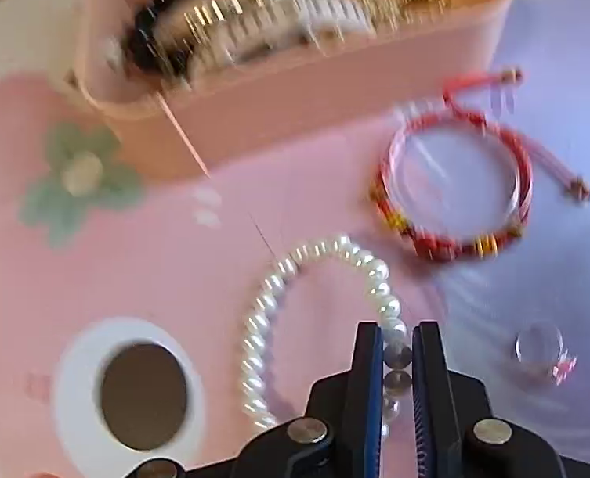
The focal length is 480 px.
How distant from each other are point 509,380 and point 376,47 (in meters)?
0.124

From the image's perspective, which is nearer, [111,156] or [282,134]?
[282,134]

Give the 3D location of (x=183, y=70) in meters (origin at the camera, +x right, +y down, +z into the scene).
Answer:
(-0.053, -0.076, 0.209)

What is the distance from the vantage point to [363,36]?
0.150 m

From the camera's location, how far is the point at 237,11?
15.4 centimetres

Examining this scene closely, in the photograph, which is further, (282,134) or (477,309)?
(282,134)

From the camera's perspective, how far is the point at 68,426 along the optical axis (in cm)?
16.9

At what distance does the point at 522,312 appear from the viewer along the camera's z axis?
15.5 centimetres

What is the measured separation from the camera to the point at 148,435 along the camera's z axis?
0.164 metres

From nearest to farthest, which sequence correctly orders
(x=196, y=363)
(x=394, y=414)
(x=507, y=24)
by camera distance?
(x=394, y=414)
(x=196, y=363)
(x=507, y=24)

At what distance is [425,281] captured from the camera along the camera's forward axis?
6.52 inches

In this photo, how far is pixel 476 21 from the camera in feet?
0.499

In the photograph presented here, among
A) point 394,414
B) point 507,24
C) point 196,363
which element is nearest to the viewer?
point 394,414

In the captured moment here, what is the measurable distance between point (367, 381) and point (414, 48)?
12.1 centimetres

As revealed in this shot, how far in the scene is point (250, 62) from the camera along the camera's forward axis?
15.3cm

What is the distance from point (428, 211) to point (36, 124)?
20.4 centimetres

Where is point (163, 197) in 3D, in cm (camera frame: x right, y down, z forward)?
(-5.6, -1.7, 19.7)

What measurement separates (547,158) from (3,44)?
0.333m

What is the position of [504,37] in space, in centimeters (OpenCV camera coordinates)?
(9.7, -9.6, 19.9)

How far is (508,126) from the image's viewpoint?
18.2 centimetres

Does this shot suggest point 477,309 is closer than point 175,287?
Yes

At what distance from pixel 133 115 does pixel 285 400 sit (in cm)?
10.9

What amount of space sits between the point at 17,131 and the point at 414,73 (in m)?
0.208
